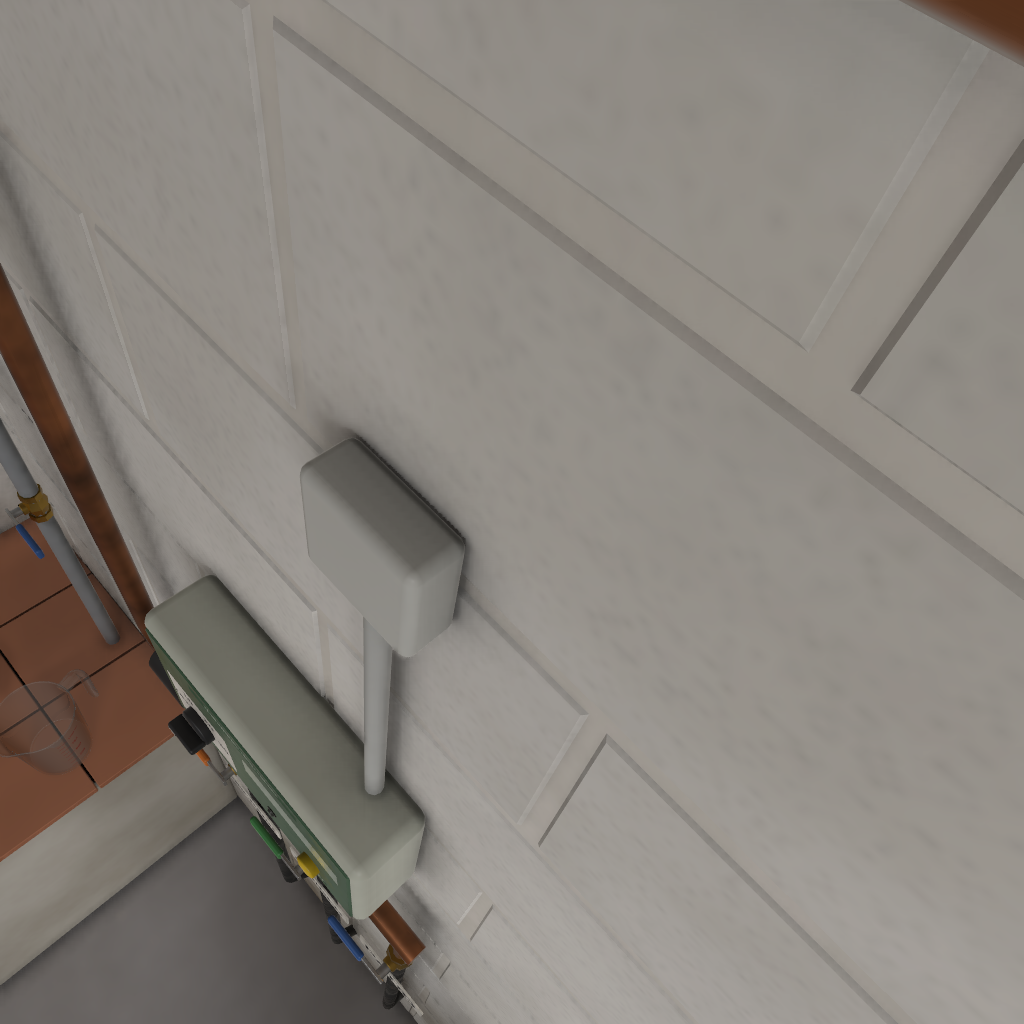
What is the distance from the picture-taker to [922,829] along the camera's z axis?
0.762ft

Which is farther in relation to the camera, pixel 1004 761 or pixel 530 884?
pixel 530 884

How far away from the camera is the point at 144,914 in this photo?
1852mm

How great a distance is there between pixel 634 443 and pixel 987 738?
11.2 cm

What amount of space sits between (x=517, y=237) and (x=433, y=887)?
2.436ft

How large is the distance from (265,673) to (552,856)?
12.88 inches

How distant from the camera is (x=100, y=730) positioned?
1478 mm

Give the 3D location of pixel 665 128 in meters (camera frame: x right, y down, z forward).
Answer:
(0.031, -0.078, 0.172)

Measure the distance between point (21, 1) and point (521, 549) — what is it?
338 mm

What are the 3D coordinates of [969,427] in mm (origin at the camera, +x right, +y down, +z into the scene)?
(86, -16, 158)

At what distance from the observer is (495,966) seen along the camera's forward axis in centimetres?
80.1

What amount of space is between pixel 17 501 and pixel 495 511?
1638mm

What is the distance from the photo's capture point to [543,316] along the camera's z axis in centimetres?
23.1

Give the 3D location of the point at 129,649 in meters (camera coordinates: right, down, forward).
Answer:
(-0.715, 0.257, 1.568)

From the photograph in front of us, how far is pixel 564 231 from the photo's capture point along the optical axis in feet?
0.693

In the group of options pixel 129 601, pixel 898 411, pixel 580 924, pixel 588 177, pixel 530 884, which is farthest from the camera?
pixel 129 601

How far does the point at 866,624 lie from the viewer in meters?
0.206

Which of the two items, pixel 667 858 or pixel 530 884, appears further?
pixel 530 884

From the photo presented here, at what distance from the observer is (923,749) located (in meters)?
0.215

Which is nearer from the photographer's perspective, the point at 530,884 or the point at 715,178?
the point at 715,178

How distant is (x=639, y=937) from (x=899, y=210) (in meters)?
0.416

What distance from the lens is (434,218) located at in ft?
0.798

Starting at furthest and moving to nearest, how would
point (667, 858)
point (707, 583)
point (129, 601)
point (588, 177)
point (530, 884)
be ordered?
point (129, 601) > point (530, 884) > point (667, 858) > point (707, 583) > point (588, 177)
